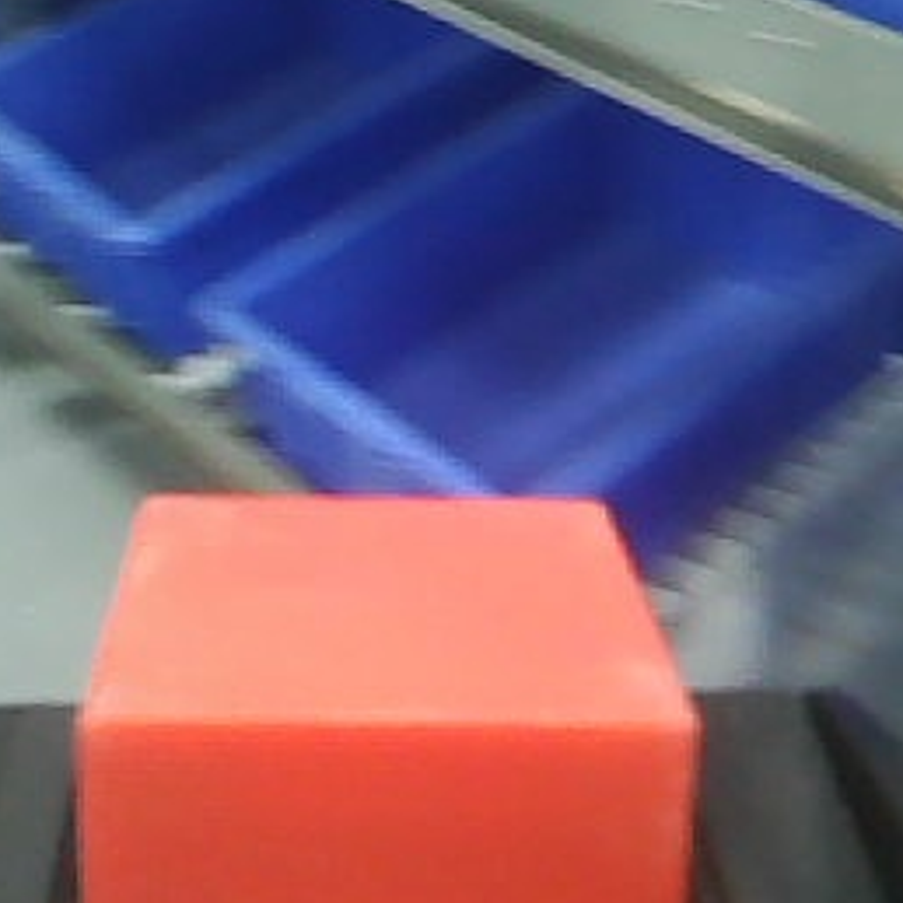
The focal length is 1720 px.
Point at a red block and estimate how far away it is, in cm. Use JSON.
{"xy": [390, 729], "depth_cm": 9.2}
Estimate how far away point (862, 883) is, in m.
0.091
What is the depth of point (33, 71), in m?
1.490
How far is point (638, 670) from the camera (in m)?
0.098
